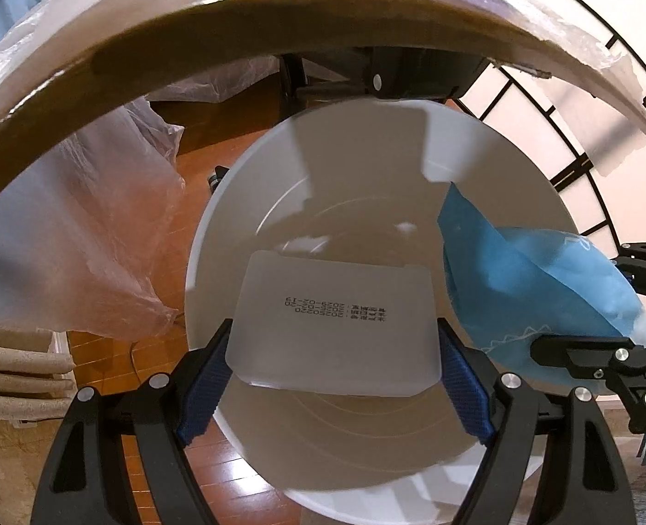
Prompt: Camera-to-spot at pixel (359, 273) range (millimetres)?
Response: Roughly 116 millimeters.

Prompt: Given 400 millimeters, is the spot at pixel (340, 127) nearer the camera than that?
Response: Yep.

Prompt: What's the z-distance of the spot at pixel (141, 209) from the camera (millimetres)?
Response: Roughly 455 millimeters.

